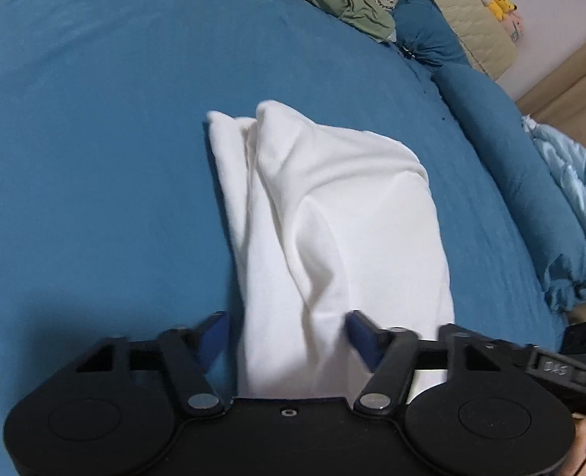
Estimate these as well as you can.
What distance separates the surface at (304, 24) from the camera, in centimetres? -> ~49.1 centimetres.
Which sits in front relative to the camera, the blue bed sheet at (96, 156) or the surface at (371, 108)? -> The blue bed sheet at (96, 156).
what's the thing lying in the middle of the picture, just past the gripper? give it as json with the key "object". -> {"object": "folded white cloth"}
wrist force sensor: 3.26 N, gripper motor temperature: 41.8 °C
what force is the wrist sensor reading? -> 3.26 N
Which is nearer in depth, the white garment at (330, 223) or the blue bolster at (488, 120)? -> The white garment.
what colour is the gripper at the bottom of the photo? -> the gripper is black.
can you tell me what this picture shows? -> a white piece of clothing or cloth lies folded on a blue bed sheet, with a black gripper in front of it and some other fabric and cushions near the edges.
